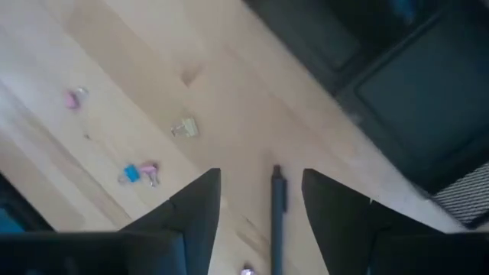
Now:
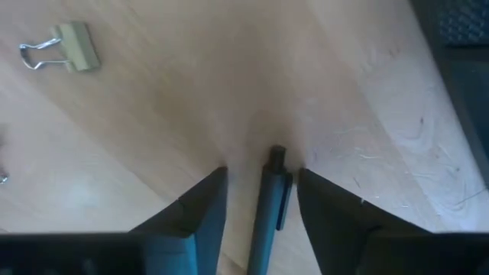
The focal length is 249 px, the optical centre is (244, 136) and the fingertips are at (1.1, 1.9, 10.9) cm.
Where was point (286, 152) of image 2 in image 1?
[281, 168]
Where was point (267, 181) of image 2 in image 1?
[273, 183]
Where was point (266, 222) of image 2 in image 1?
[276, 207]
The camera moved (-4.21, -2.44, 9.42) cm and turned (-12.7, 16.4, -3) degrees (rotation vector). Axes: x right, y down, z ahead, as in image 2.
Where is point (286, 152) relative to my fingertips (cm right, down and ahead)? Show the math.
Match in image 1: (281, 168)
Lens distortion: small
Without the rotation = (281, 168) rotated by (12.7, -16.4, 3) degrees = (209, 112)
Shift in x = 209 - 286 = -77 px
Pixels from centre = 209 - 244 = -35 px
Depth = (focal length · move right - pixels from centre · move ahead) / shift = (249 · (-4.21) - (-35) · 9.42) / (-77) = (-1048.29 - (-329.7)) / (-77) = -718.59 / (-77) = 9.3 cm
Right of the camera = (x - centre x) · depth / focal length = (286 - 244) · 9.3 / 249 = 1.6 cm
Down from the camera = (y - centre y) · depth / focal length = (152 - 136) · 9.3 / 249 = 0.6 cm
From the fingertips = (right, down, depth) - fingertips = (1.6, 0.6, 9.3) - (1.1, 1.9, 10.9) = (0.5, -1.3, -1.6) cm
Is that point where the fingertips would close? maybe
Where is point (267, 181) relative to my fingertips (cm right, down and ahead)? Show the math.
Match in image 1: (273, 183)
Lens distortion: small
Without the rotation = (273, 183) rotated by (12.7, -16.4, 3) degrees = (200, 127)
Shift in x = 200 - 267 = -67 px
Pixels from centre = 200 - 244 = -44 px
Depth = (focal length · move right - pixels from centre · move ahead) / shift = (249 · (-4.21) - (-44) · 9.42) / (-67) = (-1048.29 - (-414.48)) / (-67) = -633.81 / (-67) = 9.5 cm
Right of the camera = (x - centre x) · depth / focal length = (267 - 244) · 9.5 / 249 = 0.9 cm
Down from the camera = (y - centre y) · depth / focal length = (181 - 136) · 9.5 / 249 = 1.7 cm
From the fingertips = (right, down, depth) - fingertips = (0.9, 1.7, 9.5) - (1.1, 1.9, 10.9) = (-0.2, -0.2, -1.4) cm
Is that point where the fingertips would close? yes
